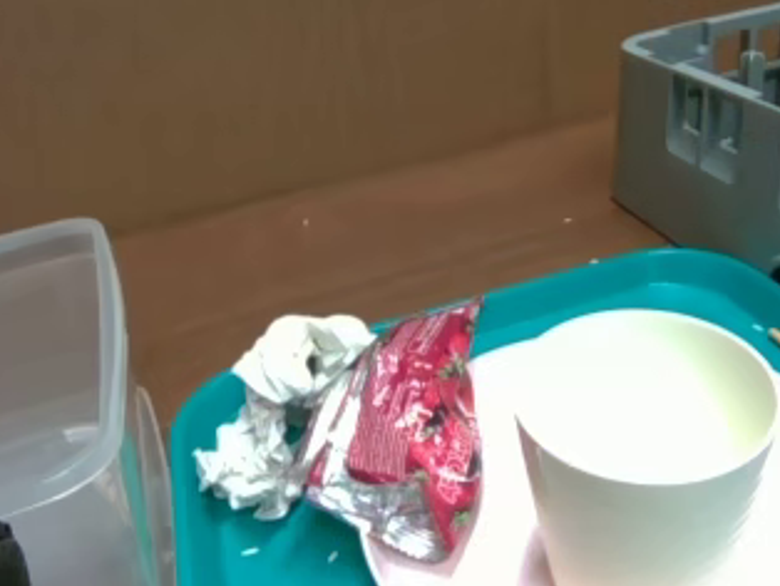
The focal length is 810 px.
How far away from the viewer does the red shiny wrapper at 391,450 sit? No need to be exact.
30 cm
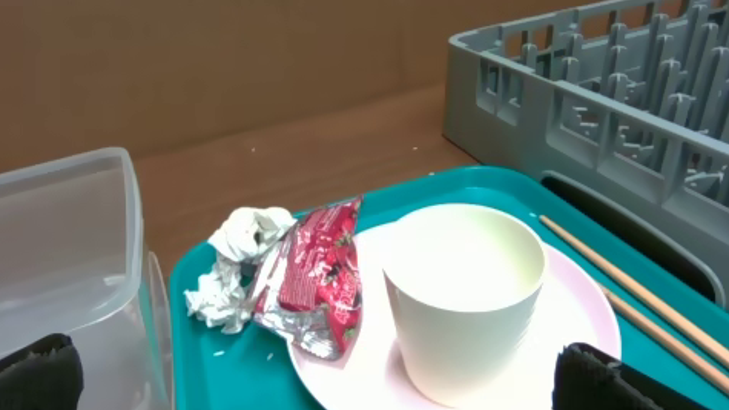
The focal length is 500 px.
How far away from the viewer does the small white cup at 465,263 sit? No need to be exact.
26 cm
